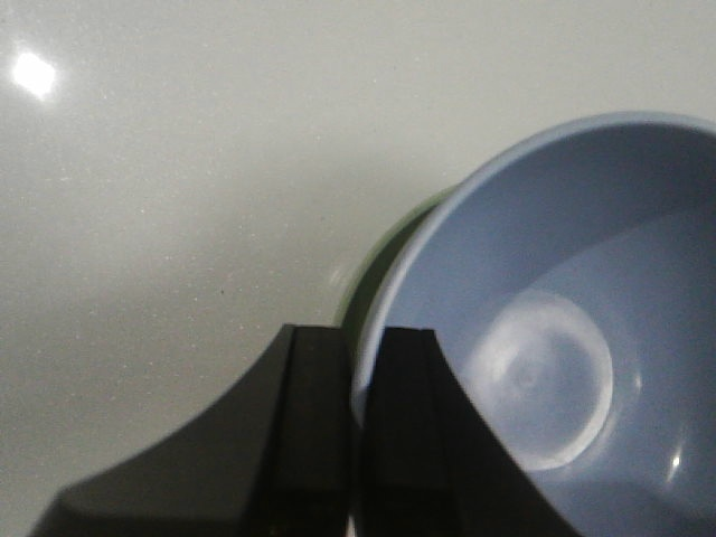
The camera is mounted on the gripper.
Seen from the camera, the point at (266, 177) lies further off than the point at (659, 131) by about 9.0 centimeters.
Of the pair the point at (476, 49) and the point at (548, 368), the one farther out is the point at (476, 49).
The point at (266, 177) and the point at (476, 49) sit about 10.4 centimeters from each other.
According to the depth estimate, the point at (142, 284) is 20.9 centimeters from the camera.
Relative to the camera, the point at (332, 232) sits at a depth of 21.8 centimeters.
